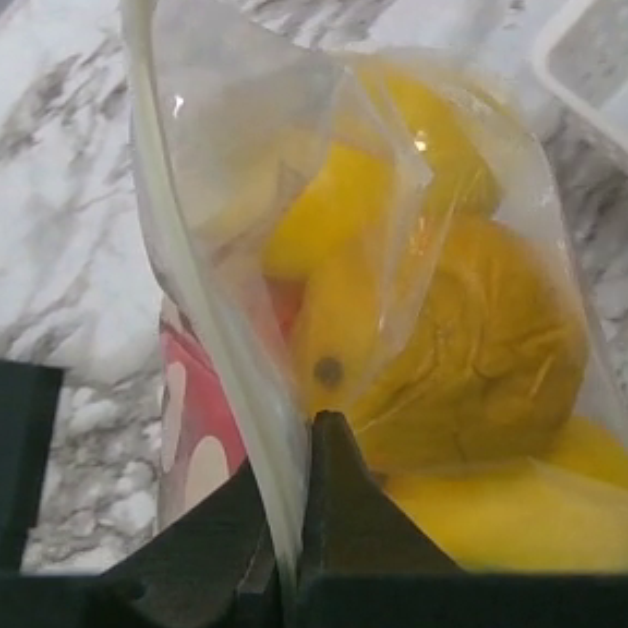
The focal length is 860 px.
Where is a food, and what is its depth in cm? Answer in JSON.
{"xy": [472, 378], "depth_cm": 18.0}
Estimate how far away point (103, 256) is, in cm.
54.1
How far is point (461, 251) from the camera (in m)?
0.181
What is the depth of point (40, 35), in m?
0.594
